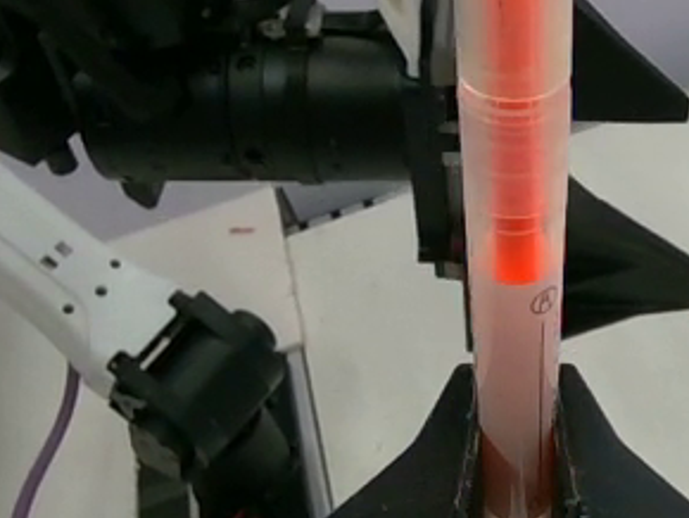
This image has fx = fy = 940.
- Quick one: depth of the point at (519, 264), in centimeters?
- 9.0 cm
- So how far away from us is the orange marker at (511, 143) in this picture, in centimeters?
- 8.1 cm
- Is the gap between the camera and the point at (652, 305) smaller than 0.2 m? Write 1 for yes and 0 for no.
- 0
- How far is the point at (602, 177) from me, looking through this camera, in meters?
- 0.734 m
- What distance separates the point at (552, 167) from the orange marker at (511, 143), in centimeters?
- 0.5 cm
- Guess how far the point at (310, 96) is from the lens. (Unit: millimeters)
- 291 mm
